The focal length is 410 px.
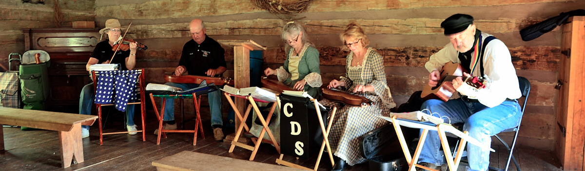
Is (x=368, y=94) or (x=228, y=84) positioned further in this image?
(x=228, y=84)

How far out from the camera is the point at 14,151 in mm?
4133

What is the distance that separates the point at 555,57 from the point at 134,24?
529 cm

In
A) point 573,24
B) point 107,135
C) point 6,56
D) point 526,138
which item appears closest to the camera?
point 573,24

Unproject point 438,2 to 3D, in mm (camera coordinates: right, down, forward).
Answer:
(1441, -823, 4082)

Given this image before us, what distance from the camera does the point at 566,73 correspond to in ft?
11.2

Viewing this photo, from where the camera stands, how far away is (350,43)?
376 cm

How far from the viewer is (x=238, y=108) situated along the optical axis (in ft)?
14.1

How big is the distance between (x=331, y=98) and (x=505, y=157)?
66.6 inches

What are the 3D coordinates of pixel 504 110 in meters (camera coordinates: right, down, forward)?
(1.58, 0.19, 3.07)

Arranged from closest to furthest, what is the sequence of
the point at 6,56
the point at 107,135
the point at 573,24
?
the point at 573,24, the point at 107,135, the point at 6,56

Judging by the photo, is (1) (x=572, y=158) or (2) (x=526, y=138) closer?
(1) (x=572, y=158)

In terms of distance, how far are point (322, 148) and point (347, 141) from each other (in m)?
0.22

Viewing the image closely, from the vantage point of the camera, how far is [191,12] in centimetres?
559

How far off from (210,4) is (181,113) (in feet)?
5.00

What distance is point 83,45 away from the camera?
5824 millimetres

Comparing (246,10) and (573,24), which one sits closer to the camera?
(573,24)

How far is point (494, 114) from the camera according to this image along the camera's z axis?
3016 mm

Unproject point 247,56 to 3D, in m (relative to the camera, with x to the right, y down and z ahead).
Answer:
(-0.46, -0.30, 4.27)

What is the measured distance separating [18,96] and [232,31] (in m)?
2.96

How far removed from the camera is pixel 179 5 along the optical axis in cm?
566

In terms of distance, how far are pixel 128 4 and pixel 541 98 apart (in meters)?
5.37

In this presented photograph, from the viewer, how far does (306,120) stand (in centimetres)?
337
